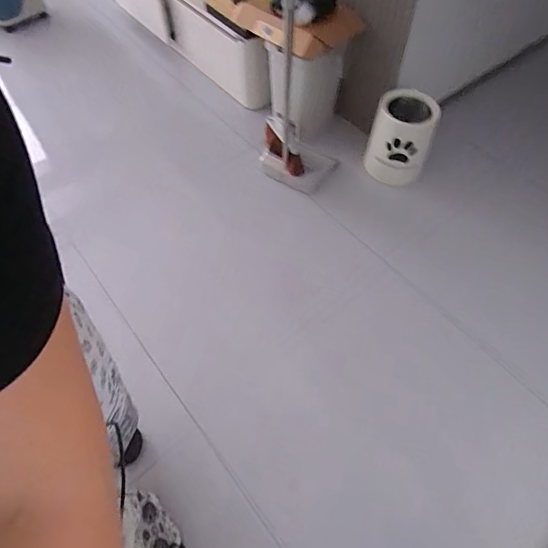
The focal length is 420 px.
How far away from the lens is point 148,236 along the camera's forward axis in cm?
205.6

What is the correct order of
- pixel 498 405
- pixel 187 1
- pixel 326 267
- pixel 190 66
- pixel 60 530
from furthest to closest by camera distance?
pixel 190 66 > pixel 187 1 > pixel 326 267 > pixel 498 405 > pixel 60 530

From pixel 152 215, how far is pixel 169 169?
11.48 inches

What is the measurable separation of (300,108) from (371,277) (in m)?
0.786

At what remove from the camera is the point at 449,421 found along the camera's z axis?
144.6cm

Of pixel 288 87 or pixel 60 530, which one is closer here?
pixel 60 530

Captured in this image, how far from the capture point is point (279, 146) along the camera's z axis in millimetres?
1726

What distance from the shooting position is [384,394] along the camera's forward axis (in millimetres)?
1589

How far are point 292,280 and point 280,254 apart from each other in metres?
0.136

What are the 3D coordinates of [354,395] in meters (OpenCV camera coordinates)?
(0.306, 0.447, 1.634)

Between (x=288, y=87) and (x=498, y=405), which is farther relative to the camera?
(x=288, y=87)

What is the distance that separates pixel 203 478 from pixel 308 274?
0.836 meters

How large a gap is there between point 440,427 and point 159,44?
2.520 meters

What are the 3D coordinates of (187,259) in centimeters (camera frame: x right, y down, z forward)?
(-40.7, -7.4, 206.1)

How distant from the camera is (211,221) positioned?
2115mm

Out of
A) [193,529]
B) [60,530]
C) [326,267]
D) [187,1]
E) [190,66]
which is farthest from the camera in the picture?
[190,66]

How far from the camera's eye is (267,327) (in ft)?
5.846

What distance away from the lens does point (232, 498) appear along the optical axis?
4.182 feet

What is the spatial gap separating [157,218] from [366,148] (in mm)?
1088

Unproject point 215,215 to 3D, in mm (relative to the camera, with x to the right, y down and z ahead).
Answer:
(-289, -293, 2106)

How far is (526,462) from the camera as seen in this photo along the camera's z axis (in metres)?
1.285

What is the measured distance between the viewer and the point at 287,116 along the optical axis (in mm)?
1851

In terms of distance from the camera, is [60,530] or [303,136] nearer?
[60,530]
